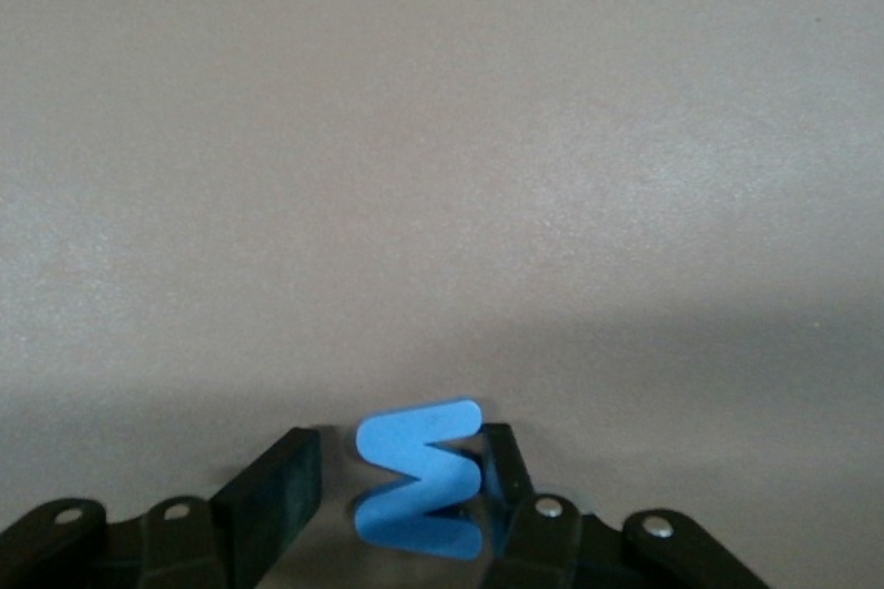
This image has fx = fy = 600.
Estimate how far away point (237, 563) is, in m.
0.091
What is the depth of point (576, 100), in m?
0.167
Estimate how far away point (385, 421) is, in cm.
14.4
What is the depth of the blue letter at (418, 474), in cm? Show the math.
Real span ~ 3.4 cm
Opposite edges: (418, 407), (418, 551)
Span in the image = 551 - 407 = 144 px
Distance = focal length * real span / span in the image = 600 * 3.4 / 144 = 14.2 cm
